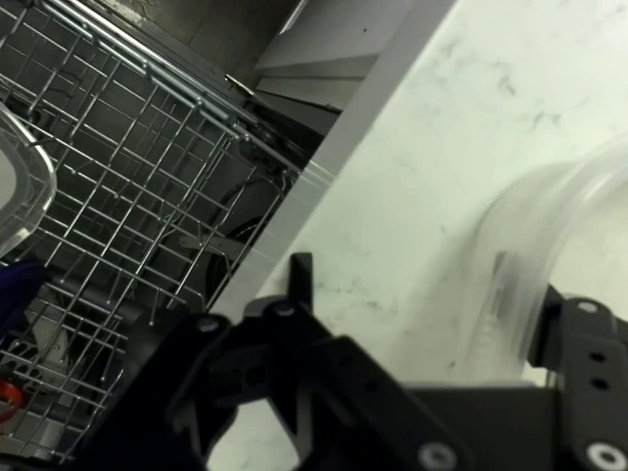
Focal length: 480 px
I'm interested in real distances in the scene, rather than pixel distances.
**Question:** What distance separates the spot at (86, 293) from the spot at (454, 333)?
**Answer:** I get 44 cm.

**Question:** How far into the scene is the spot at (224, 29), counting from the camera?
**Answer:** Maybe 101 cm.

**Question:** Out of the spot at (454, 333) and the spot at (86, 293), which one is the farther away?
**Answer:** Looks like the spot at (86, 293).

